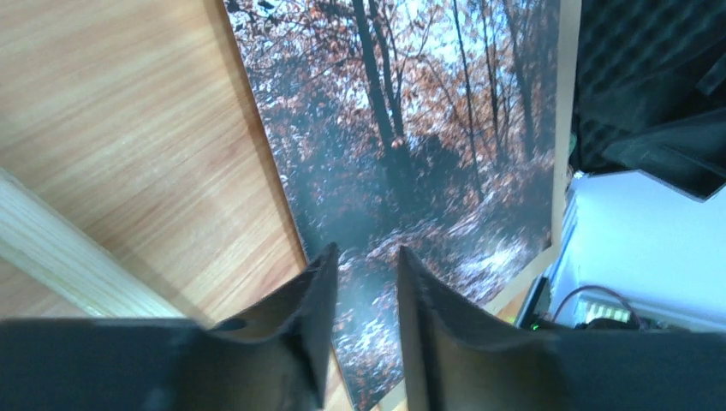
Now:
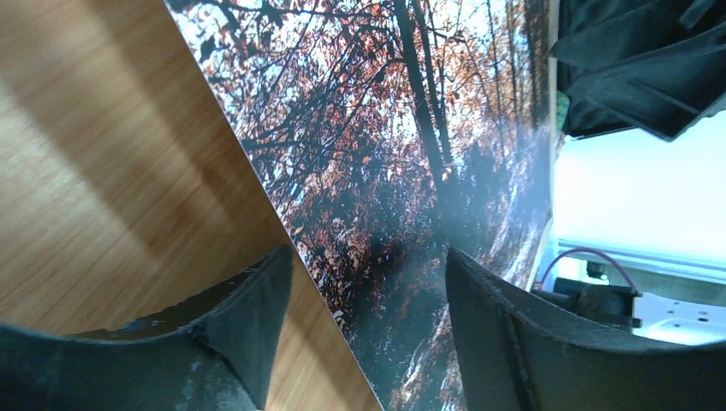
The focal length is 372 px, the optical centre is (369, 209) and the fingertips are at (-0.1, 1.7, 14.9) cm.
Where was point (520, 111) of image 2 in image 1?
[503, 133]
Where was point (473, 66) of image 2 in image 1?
[436, 81]
